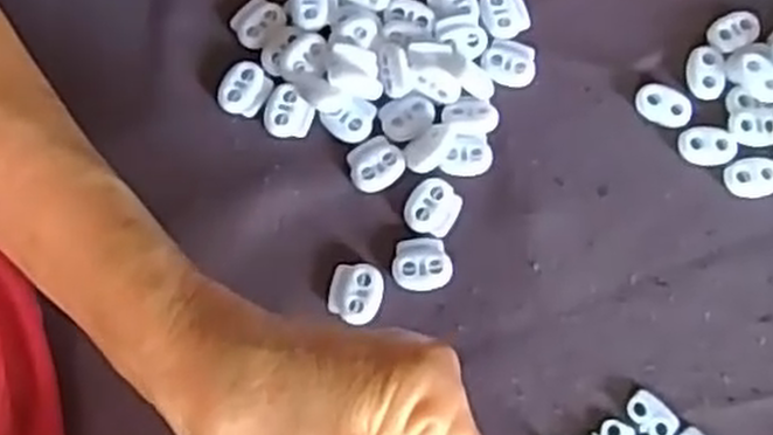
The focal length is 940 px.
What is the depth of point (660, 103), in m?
0.38
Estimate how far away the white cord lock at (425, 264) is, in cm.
35.8
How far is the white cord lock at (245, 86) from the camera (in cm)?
37.8
